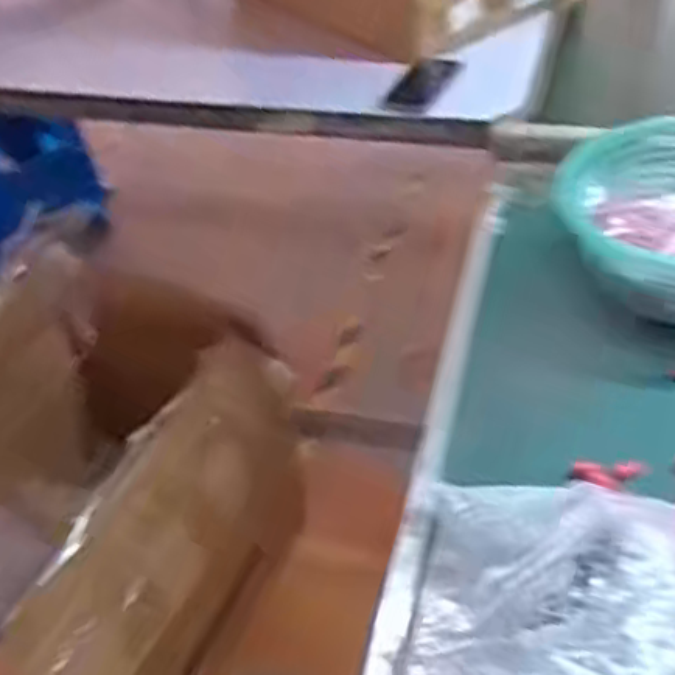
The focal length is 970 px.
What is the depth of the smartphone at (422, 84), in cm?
138.0
